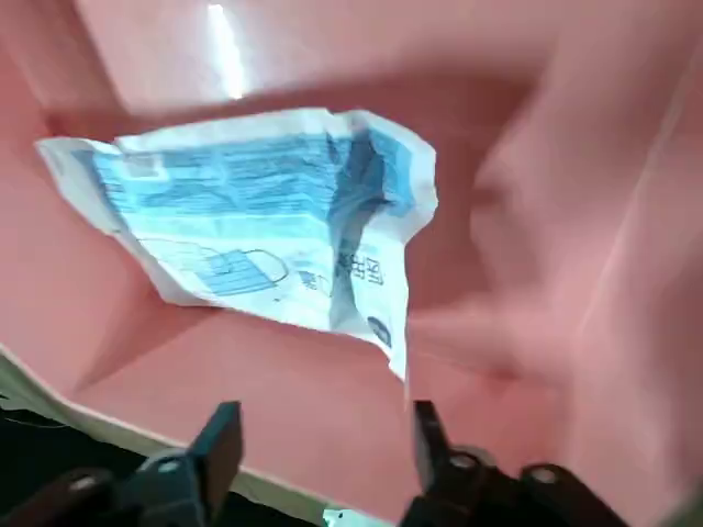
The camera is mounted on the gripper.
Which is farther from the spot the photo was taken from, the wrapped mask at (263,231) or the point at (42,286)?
The farther one is the point at (42,286).
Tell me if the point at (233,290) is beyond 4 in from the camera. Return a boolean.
True
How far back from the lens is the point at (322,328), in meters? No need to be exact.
It's roughly 0.24 m from the lens.
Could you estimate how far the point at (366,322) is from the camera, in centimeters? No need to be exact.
Depth: 22 cm.
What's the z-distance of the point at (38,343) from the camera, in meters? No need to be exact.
Its depth is about 0.26 m.
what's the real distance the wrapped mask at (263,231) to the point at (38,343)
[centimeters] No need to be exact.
roughly 18 cm
